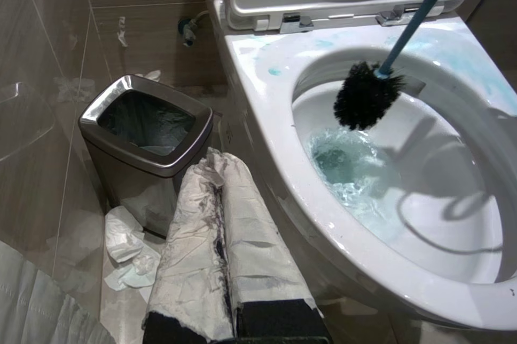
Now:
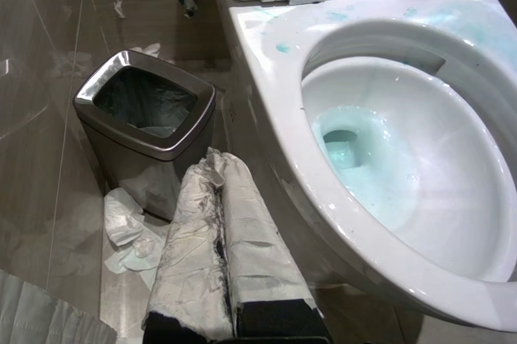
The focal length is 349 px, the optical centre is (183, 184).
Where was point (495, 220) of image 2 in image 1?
[479, 230]
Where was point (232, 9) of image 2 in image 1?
[227, 37]
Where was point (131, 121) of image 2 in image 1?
[133, 141]
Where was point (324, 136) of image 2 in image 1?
[316, 156]
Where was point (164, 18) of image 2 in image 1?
[164, 48]
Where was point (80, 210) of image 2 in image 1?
[83, 226]
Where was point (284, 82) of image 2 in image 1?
[276, 102]
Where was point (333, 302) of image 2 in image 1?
[330, 318]
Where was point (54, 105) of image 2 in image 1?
[60, 126]
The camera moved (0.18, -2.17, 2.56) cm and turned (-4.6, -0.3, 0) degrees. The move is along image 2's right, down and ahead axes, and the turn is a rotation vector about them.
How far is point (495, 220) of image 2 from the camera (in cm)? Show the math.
Match in image 1: (479, 230)
Lens distortion: small
With the camera's turn undone = (479, 230) rotated by (4.6, 0.3, 0) degrees = (480, 202)
Shift in y = 202 − 220 = -18 px
Pixels from centre = 202 − 184 = 18 px
Depth = (focal length × move down − pixels from centre × move ahead) / shift = (349 × (-2.17) − 18 × 2.56) / (-18) = (-757.33 − 46.08) / (-18) = -803.41 / (-18) = 44.6 cm
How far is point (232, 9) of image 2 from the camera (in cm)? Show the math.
Match in image 1: (227, 37)
Lens distortion: small
With the camera's turn undone = (227, 37) rotated by (4.6, 0.3, 0) degrees = (231, 3)
Shift in y = 3 − 9 = -6 px, too small to triangulate
Depth ≈ 54.2 cm
